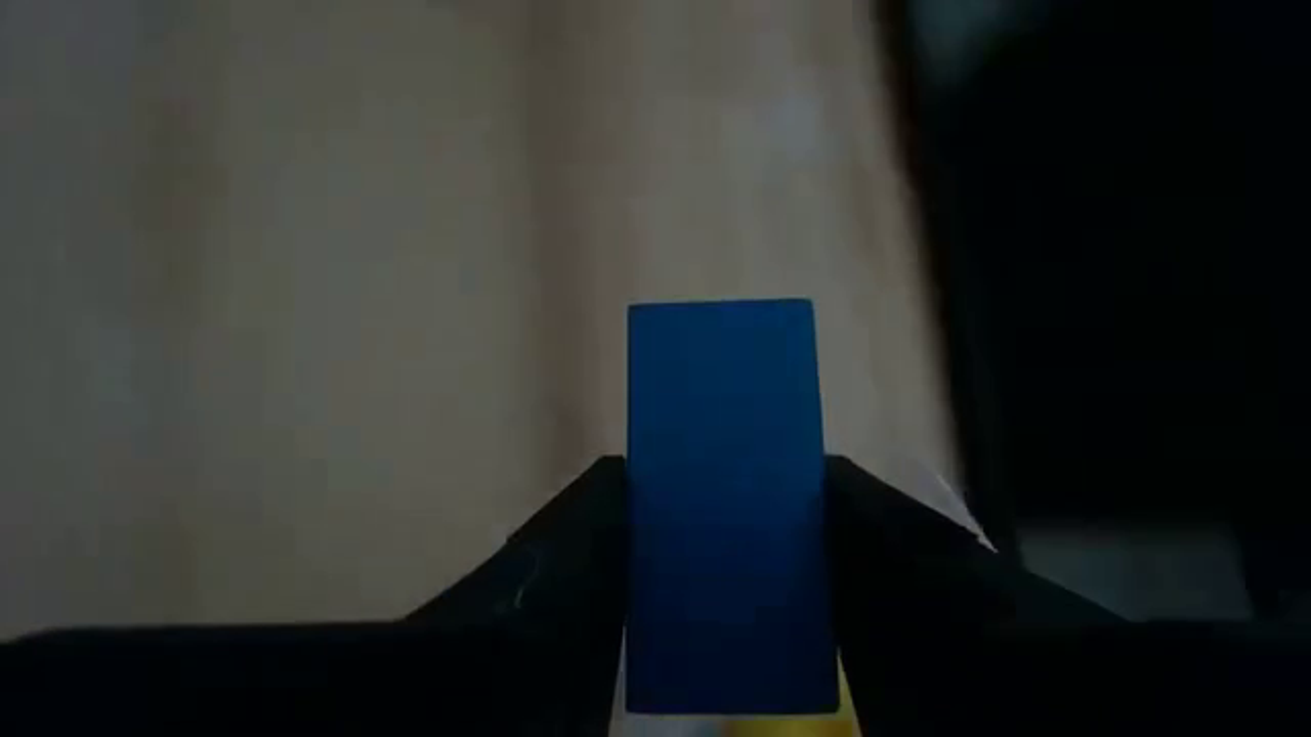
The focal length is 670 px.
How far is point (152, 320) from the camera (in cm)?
19.5
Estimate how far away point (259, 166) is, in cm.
21.8
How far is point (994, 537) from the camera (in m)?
0.408
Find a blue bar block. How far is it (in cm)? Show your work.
Pixel: (730, 625)
Endpoints: (631, 506), (822, 506)
Span in pixels = 822 - 631 = 191 px
True span ~ 2.6 cm
Depth = focal length * true span / span in pixels = 670 * 2.6 / 191 = 9.1 cm
